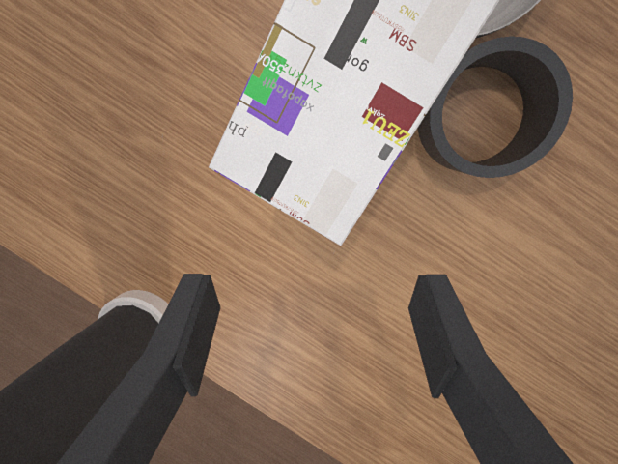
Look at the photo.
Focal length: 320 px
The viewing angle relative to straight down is 17 degrees.
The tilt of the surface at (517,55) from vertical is 1 degree.
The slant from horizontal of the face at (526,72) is 90 degrees.
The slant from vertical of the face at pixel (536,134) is 0 degrees.
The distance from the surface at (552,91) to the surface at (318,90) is 8 in.
